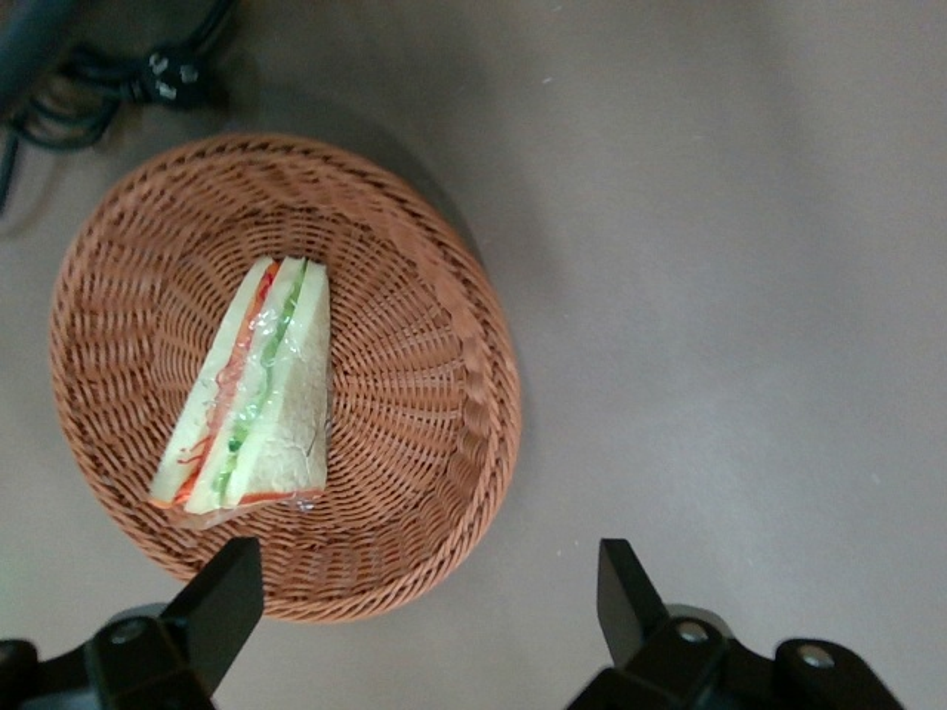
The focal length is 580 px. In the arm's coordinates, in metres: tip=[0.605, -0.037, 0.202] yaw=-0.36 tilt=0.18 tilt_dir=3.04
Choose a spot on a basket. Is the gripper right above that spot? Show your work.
Basket: at (474, 372)
Where the gripper would land: (503, 398)
Offset right in the image ≈ -0.021 m
Offset up in the image ≈ 0.009 m
Image right, in the arm's axes = (cos(yaw), sin(yaw)) = (cos(-0.36), sin(-0.36)) = (0.936, -0.352)
Image up, in the arm's axes = (-sin(yaw), cos(yaw)) = (0.352, 0.936)
Move = offset right · image right + offset up · image up = -0.021 · (0.936, -0.352) + 0.009 · (0.352, 0.936) = (-0.016, 0.016) m
Goal = tip + move = (0.605, -0.037) + (-0.016, 0.016) = (0.589, -0.021) m
Distance to move = √((-0.016)² + 0.016²) = 0.023 m
Lined up (within 0.02 m)? 0.023 ≥ 0.02, so no
